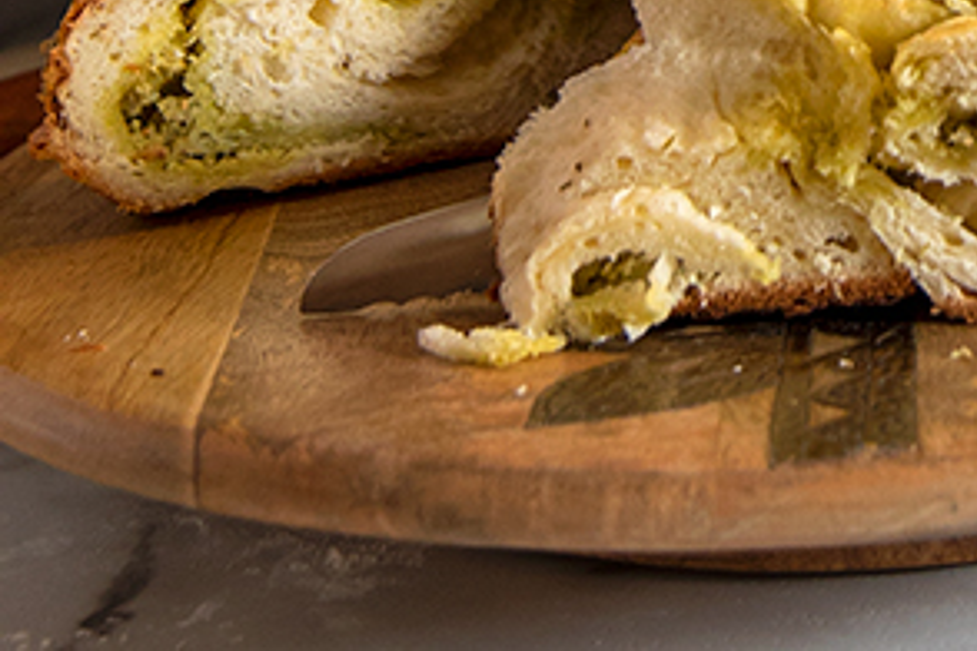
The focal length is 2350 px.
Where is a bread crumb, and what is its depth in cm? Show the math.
Position in the image: (486, 343)
Endpoints: (420, 343), (566, 347)
Span in the image = √((566 − 420)² + (347 − 343)²) = 146 px
True span ≈ 2.8 cm
Depth = focal length × true span / span in the image = 2350 × 2.8 / 146 = 45.1 cm
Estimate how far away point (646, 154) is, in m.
0.455
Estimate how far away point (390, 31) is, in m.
0.560
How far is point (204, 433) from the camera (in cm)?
42.3
